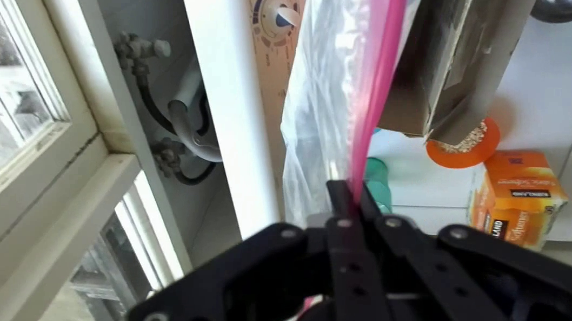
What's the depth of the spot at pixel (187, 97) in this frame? 72.0 cm or so.
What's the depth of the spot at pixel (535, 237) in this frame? 71.5 cm or so.
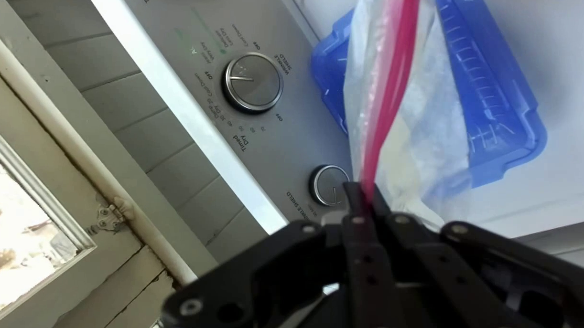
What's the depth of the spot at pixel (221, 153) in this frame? 40.6 cm or so.
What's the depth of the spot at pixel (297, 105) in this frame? 43.2 cm or so.
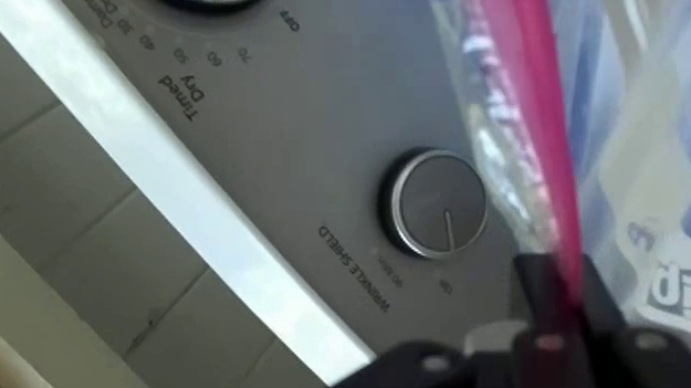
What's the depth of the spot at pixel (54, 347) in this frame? 49.6 cm or so.
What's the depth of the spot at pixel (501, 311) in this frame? 39.1 cm or so.
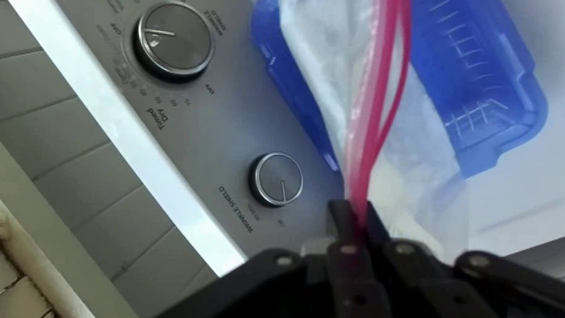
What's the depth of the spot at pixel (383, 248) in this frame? 13.0 cm or so.
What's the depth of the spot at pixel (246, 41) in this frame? 44.7 cm or so.
